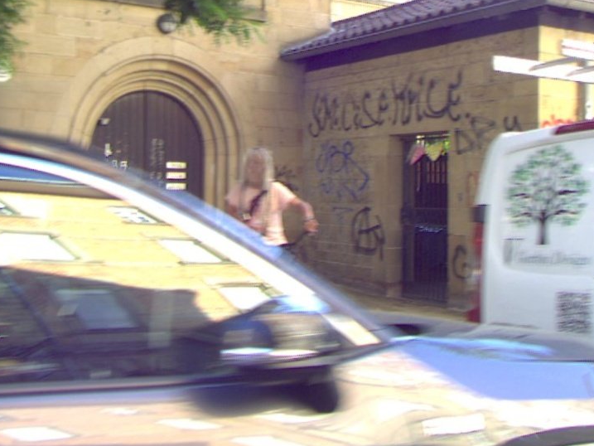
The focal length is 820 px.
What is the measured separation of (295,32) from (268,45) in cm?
49

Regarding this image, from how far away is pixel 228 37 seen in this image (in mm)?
11802

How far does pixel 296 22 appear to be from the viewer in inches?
490

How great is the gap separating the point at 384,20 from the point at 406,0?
31.1 inches

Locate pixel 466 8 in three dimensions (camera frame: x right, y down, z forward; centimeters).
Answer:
(198, -245, 974)

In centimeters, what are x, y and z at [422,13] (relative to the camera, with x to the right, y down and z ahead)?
(147, -241, 977)

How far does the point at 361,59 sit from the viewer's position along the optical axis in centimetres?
1126

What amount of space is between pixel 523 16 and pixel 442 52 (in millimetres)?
1245

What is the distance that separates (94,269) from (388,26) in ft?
26.8

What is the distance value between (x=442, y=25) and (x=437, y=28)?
0.07 m

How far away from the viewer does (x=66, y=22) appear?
10.4 m

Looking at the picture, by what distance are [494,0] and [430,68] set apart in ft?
4.13

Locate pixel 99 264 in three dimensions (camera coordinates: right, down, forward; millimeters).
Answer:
(-713, 143, 2892)

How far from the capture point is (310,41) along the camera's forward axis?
1236cm

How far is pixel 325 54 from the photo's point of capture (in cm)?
1195

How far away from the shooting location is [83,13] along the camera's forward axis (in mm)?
10513

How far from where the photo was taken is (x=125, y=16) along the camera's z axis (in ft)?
35.6

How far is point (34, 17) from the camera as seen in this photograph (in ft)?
33.3
